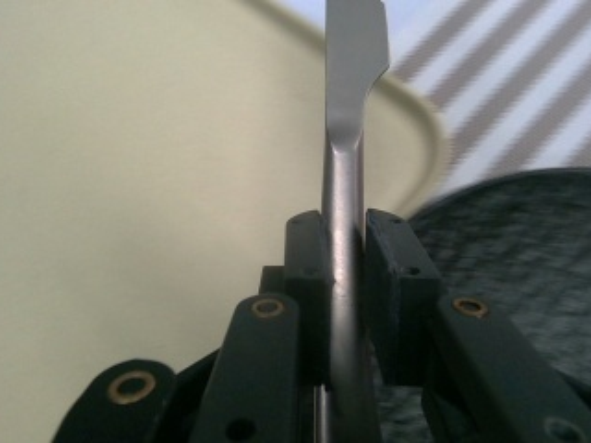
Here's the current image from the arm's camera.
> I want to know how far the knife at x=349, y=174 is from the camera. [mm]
107
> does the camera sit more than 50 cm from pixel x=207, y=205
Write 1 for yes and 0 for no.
0
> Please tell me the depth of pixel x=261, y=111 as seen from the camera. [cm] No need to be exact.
21
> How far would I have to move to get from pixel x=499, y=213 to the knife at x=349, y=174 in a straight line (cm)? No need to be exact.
8
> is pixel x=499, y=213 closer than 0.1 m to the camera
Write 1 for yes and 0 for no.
0
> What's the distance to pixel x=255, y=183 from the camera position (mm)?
197
